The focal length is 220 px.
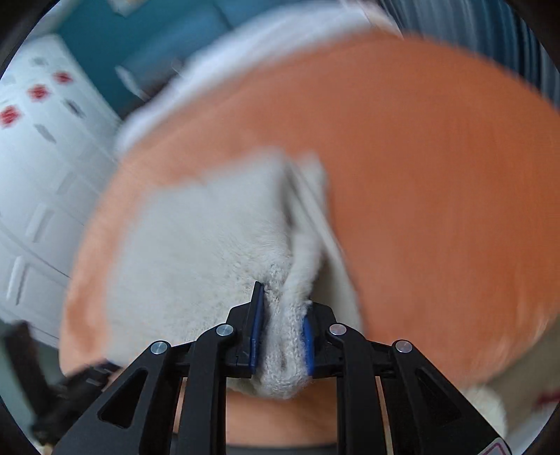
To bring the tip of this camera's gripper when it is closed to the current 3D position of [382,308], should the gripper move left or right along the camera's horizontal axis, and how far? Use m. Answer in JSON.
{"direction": "right", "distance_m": 0.073}

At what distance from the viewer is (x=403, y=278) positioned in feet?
0.473

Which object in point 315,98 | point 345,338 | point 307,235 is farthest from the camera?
point 315,98

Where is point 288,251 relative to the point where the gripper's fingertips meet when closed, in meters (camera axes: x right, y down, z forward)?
(0.004, -0.025, 0.023)

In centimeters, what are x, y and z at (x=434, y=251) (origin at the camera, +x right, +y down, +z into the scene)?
(12.3, 1.3, 14.2)

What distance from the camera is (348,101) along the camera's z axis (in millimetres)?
306

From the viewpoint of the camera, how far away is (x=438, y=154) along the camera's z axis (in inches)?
7.23

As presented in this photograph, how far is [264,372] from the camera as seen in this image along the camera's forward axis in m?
0.081

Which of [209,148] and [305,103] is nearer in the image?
[305,103]

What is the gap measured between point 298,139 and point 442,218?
0.724ft

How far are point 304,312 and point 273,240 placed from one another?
0.250 ft

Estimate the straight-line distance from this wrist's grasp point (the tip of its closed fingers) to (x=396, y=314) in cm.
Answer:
8.4

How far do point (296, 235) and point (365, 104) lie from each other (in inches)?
10.55

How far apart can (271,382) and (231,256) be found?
0.111 m

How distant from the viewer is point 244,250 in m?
0.168

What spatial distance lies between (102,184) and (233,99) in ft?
4.920

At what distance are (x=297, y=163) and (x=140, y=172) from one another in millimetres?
576

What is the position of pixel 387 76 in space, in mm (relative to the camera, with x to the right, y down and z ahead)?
(224, -335, 322)

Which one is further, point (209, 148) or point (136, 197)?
point (136, 197)

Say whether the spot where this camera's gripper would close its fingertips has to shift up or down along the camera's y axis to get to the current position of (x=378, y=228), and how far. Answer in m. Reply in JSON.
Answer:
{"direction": "up", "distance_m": 0.043}

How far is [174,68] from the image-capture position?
3.179 feet

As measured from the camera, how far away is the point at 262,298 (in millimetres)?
108

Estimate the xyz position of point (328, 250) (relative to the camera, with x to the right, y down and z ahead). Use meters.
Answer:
(0.038, 0.011, 0.172)

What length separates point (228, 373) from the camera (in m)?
0.067

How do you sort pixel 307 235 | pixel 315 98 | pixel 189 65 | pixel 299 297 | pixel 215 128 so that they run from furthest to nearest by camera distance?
pixel 189 65, pixel 215 128, pixel 315 98, pixel 307 235, pixel 299 297

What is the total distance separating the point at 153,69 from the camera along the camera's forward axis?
39.80 inches
